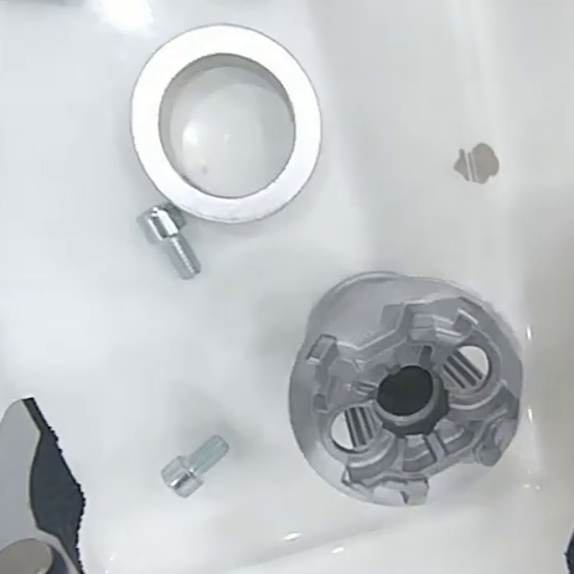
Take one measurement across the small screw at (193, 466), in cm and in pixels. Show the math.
Physical span ≈ 2.6 cm
Opposite edges: (169, 488), (225, 439)
Span in pixels = √((225 - 169)² + (488 - 439)²) = 74 px
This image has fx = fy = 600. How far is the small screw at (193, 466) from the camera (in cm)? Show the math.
Distance from the camera = focal length · physical span / span in pixels = 600 · 2.6 / 74 = 21.1 cm
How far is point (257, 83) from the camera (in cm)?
17.5
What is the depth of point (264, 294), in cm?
19.3
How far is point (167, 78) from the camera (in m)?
0.166
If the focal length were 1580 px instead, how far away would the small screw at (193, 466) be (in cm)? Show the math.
Distance from the camera = focal length · physical span / span in pixels = 1580 · 2.6 / 74 = 55.5 cm
